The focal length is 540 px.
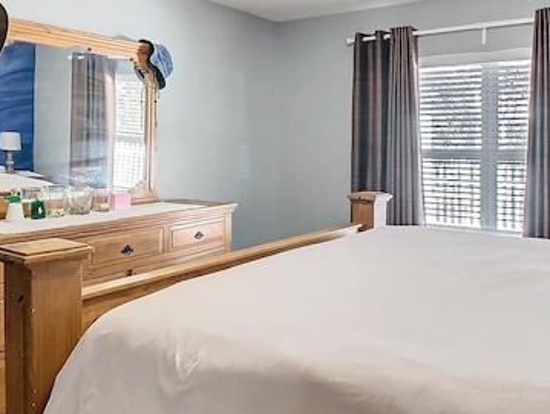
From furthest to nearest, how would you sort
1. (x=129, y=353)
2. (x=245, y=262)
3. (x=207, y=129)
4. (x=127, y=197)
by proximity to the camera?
(x=207, y=129)
(x=127, y=197)
(x=245, y=262)
(x=129, y=353)

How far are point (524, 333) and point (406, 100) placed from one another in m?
2.74

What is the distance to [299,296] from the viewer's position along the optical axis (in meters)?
1.52

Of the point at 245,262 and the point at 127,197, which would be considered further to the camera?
the point at 127,197

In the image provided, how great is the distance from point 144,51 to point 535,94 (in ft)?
8.18

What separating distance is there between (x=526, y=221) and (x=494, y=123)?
0.71 m

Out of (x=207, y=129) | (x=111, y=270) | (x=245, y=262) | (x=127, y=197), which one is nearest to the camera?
(x=245, y=262)

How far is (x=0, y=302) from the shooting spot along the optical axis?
2.41 meters

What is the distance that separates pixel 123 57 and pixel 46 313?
2328mm

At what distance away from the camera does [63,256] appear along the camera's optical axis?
1.36 meters

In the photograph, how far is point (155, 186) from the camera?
11.8 ft

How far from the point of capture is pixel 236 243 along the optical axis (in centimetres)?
427

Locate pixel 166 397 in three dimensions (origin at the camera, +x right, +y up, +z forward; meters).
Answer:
(-0.23, -0.40, 1.21)

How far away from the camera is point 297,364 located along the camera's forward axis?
109cm

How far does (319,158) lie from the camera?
431cm

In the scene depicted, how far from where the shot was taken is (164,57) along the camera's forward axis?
3.47 meters

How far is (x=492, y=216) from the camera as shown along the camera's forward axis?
3553 millimetres

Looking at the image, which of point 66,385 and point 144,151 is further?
point 144,151

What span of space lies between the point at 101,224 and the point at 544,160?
8.49 ft

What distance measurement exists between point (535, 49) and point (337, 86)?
151 cm

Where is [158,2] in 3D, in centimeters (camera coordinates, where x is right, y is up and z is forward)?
(-76, 135, 352)

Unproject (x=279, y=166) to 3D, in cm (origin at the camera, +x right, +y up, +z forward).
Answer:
(5, 35, 458)

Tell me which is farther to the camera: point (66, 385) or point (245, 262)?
point (245, 262)
